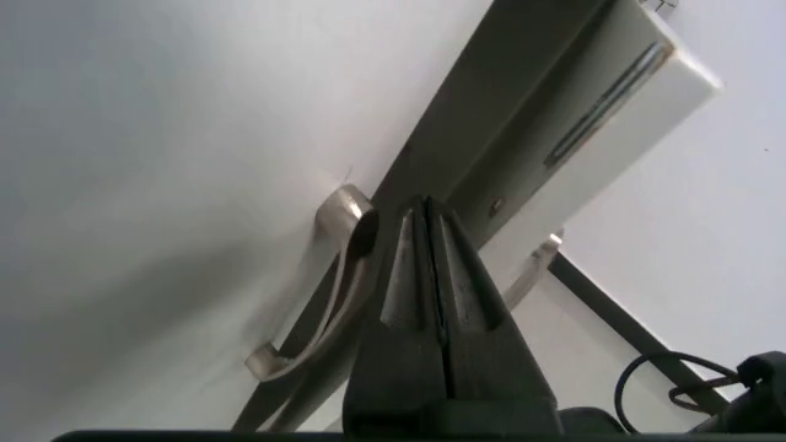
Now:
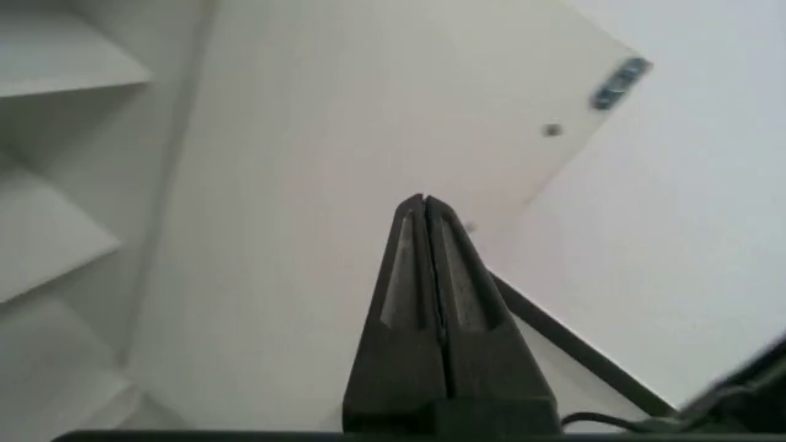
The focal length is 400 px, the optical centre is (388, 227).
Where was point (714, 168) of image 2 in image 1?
out of view
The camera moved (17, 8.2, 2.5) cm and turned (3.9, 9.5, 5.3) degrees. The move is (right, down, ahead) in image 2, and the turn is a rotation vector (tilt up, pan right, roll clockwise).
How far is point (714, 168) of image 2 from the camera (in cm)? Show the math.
In image 1: out of view, so can't triangulate
Estimated depth ≈ 46.2 cm
